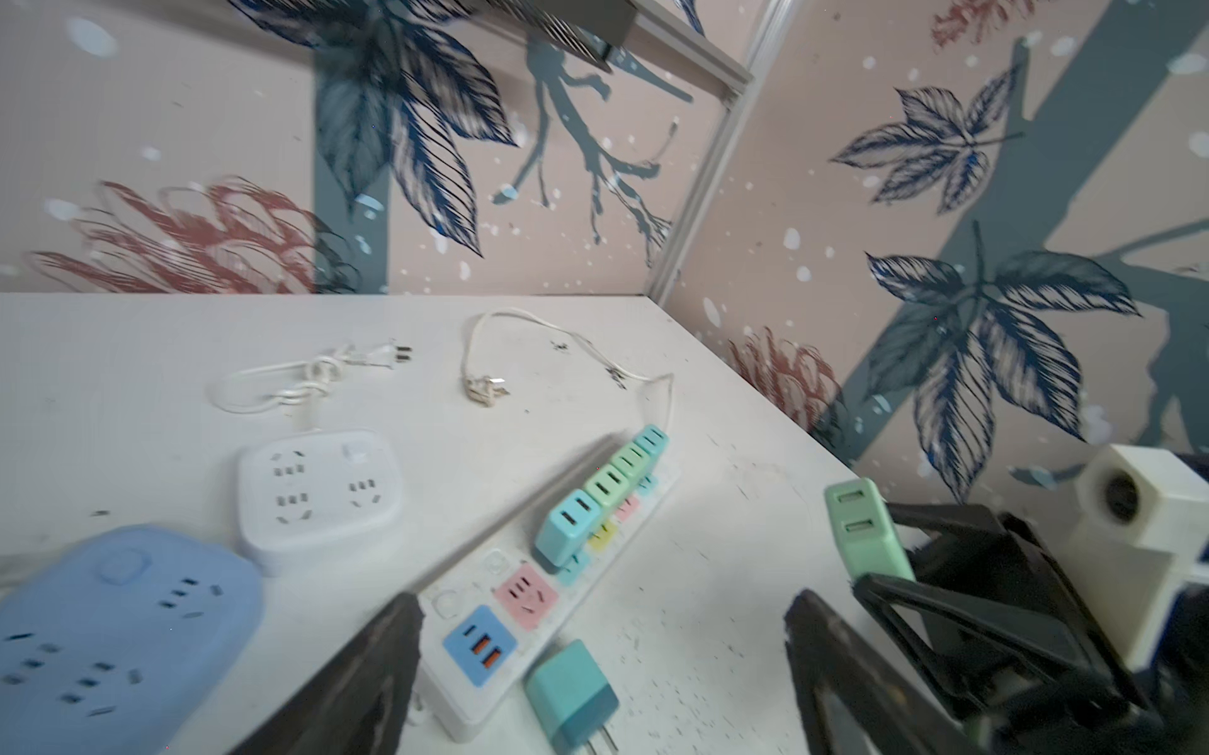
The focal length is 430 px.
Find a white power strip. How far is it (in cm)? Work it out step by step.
Pixel: (497, 591)
Opposite edges: (488, 538), (575, 608)
Size in pixels = √((575 - 488)² + (608 - 538)²) = 112 px
True size ≈ 7.8 cm
Depth = focal length · true size / size in pixels = 430 · 7.8 / 112 = 29.9 cm
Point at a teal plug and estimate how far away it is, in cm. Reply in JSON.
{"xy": [568, 690], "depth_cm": 26.3}
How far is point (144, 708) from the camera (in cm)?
19.2
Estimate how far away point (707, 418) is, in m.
0.633
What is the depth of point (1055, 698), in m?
0.180
